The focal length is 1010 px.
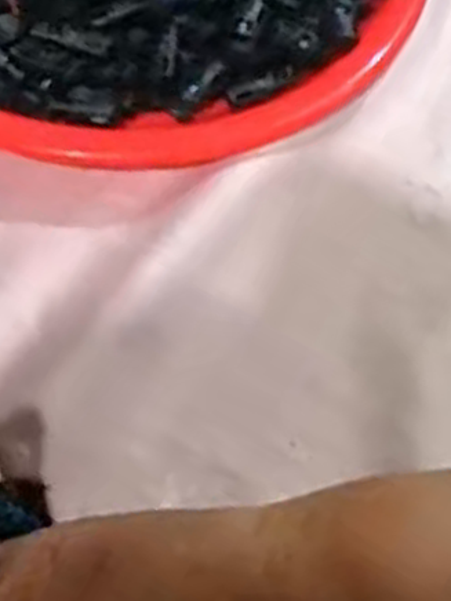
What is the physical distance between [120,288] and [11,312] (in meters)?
0.04

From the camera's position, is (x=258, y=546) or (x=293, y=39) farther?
(x=293, y=39)

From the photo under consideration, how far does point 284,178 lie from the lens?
37.2 cm

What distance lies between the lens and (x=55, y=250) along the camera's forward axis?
0.36 meters

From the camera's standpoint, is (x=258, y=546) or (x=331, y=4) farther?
(x=331, y=4)

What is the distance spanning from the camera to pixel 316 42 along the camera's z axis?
0.38m

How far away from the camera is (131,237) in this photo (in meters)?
0.36

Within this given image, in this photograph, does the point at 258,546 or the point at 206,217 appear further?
the point at 206,217

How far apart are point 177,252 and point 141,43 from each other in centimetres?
8.9

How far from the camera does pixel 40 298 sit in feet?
1.14

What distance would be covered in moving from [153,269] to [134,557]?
0.488 ft

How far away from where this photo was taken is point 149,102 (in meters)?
0.38

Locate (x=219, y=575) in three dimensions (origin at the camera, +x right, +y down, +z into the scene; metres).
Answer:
(-0.001, 0.055, 0.209)

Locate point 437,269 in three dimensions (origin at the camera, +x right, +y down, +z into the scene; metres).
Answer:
(0.076, -0.011, 0.365)

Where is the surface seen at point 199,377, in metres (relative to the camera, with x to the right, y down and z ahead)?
(-0.009, 0.025, 0.337)

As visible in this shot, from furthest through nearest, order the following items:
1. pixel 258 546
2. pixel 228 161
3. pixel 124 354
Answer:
pixel 228 161 → pixel 124 354 → pixel 258 546

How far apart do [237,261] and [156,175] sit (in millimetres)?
46

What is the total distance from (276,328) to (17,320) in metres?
0.09

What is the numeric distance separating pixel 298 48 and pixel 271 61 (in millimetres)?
12

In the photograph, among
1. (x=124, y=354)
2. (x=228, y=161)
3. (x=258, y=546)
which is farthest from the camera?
(x=228, y=161)

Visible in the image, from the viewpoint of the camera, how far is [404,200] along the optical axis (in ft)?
1.24

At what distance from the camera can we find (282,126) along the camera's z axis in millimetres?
378

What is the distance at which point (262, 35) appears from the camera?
375mm
